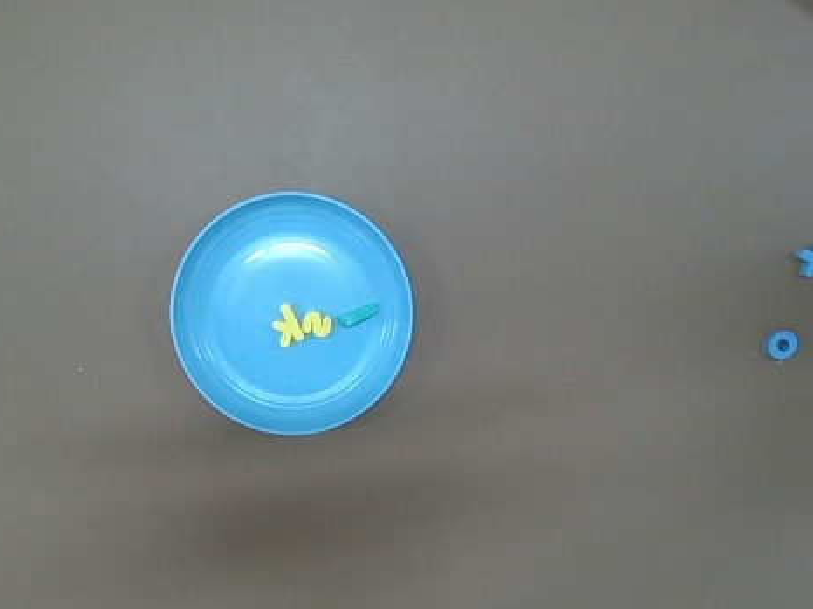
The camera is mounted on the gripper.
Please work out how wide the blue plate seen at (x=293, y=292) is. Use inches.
Around 7.7 inches
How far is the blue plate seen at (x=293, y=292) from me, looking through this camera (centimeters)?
Around 56.4 centimeters
